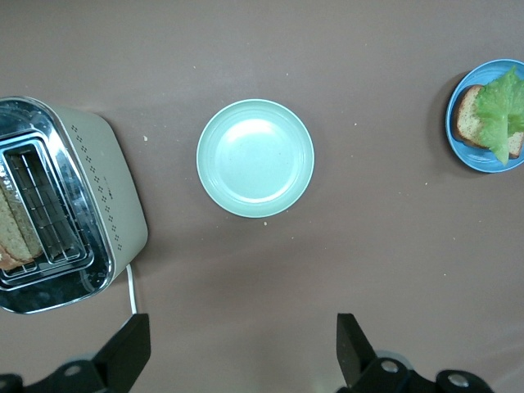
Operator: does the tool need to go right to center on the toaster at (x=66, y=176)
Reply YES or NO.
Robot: NO.
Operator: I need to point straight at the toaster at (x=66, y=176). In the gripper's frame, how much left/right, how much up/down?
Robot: It's 216 mm left and 72 mm up in the gripper's frame.
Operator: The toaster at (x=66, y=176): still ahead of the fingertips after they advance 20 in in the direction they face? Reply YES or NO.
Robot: NO.
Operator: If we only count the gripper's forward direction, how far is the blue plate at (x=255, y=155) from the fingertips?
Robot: Around 395 mm forward.
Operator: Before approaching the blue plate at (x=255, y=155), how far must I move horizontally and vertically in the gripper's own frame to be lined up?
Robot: Move 6 mm left and 104 mm up.
